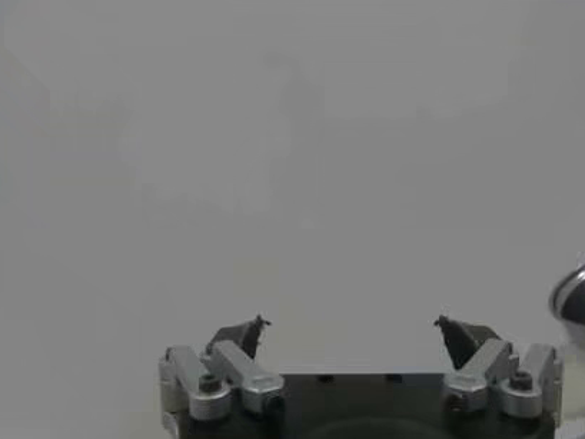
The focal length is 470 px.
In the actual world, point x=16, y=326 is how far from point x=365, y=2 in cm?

65.4 cm.

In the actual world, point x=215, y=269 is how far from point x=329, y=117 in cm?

25.5 cm.

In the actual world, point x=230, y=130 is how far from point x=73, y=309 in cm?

33.0 cm.

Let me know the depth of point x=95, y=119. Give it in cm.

66.4 cm.

